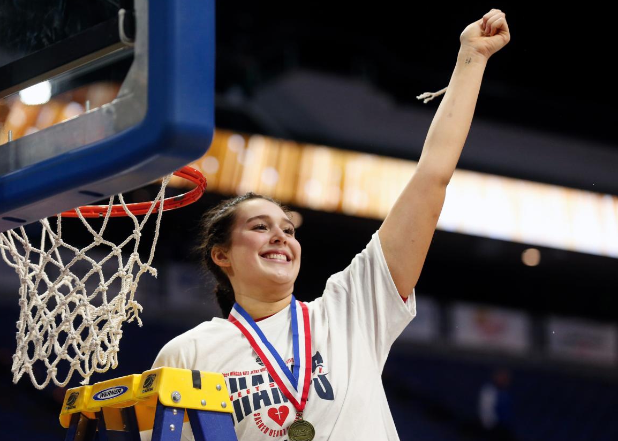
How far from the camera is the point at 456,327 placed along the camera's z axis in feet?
76.0

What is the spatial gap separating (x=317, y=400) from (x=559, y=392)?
19.2m

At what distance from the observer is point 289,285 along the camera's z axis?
478cm

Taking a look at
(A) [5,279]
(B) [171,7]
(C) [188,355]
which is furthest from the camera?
(A) [5,279]

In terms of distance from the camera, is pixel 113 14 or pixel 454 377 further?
pixel 454 377

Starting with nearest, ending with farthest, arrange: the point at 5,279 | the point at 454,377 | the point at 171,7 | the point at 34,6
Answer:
the point at 171,7 < the point at 34,6 < the point at 5,279 < the point at 454,377

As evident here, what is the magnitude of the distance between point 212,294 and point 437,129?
1.68m

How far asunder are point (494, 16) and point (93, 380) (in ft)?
37.1

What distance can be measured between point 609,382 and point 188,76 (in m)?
21.8

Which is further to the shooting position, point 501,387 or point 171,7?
point 501,387

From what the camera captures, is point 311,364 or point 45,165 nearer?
point 45,165

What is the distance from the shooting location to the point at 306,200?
62.4 ft

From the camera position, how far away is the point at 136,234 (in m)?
4.58

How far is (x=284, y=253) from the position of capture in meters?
4.80

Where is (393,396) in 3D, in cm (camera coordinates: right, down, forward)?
(111, 230, 2097)

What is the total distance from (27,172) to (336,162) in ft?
52.2

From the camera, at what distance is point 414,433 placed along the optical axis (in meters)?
19.8

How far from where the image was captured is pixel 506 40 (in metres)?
4.51

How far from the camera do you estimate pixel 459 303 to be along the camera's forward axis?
23387mm

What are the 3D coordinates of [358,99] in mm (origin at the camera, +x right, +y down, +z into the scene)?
(666, -1630, 21537)

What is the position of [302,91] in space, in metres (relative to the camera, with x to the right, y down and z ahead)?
(-0.09, -1.71, 21.16)

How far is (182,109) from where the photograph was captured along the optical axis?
9.27 ft

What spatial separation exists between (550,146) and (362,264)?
60.8ft
